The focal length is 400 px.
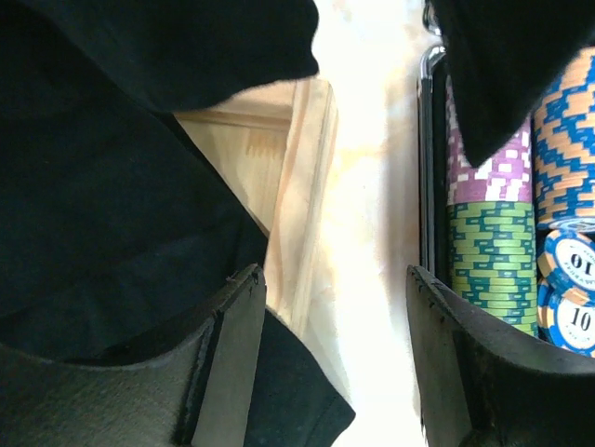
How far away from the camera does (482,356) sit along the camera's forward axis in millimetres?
69

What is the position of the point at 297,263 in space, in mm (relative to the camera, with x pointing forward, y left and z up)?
(189, 0, -18)

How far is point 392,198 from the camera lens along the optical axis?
225mm

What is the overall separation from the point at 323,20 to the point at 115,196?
16.2 centimetres

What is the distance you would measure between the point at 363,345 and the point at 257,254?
7.8 centimetres

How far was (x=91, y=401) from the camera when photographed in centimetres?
5.1

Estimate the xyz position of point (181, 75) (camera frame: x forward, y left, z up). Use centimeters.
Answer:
(10.3, 2.8, 3.7)

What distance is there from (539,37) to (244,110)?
16.6 centimetres

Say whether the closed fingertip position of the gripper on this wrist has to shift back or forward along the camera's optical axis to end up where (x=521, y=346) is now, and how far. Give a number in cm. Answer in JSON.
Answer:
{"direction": "back", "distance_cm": 7.6}

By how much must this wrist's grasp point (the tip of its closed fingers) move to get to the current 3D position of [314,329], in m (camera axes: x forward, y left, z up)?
(0.078, 0.004, -0.040)

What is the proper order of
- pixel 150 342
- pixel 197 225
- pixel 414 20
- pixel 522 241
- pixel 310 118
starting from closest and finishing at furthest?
1. pixel 150 342
2. pixel 522 241
3. pixel 310 118
4. pixel 197 225
5. pixel 414 20

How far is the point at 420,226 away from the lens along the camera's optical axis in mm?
207

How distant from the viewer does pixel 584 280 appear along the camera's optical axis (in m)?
0.171

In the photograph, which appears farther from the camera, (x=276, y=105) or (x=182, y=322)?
(x=276, y=105)

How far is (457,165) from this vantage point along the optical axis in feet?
0.595

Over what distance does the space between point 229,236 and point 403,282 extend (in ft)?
0.327

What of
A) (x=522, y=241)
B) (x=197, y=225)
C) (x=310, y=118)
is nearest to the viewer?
(x=522, y=241)

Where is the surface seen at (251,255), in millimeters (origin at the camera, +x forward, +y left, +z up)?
(224, 25, -18)

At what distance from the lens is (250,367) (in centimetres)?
12.5

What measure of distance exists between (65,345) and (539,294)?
0.251 metres

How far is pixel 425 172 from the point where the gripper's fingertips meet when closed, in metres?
0.082

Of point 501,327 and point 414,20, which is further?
point 414,20

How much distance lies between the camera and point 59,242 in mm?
156

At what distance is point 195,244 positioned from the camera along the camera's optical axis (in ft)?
0.726

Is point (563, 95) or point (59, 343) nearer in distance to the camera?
point (563, 95)

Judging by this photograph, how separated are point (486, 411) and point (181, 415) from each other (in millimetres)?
54

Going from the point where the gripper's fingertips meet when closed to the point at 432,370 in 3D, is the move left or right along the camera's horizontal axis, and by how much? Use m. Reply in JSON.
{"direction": "right", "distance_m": 0.022}
